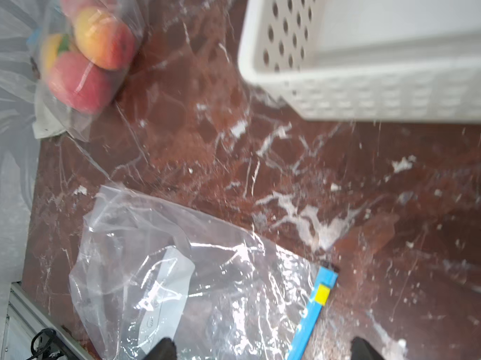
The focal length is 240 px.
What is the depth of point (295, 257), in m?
0.213
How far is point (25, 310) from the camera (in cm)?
51.4
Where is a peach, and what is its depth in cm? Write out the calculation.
Location: (105, 38)
Edges: (88, 59), (118, 18)
Span in pixels = √((118 - 88)² + (59 - 18)²) = 51 px
Actual span ≈ 6.4 cm
Distance = focal length × actual span / span in pixels = 240 × 6.4 / 51 = 30.1 cm
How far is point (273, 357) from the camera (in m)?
0.217
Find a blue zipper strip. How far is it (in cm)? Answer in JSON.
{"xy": [326, 279], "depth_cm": 19.1}
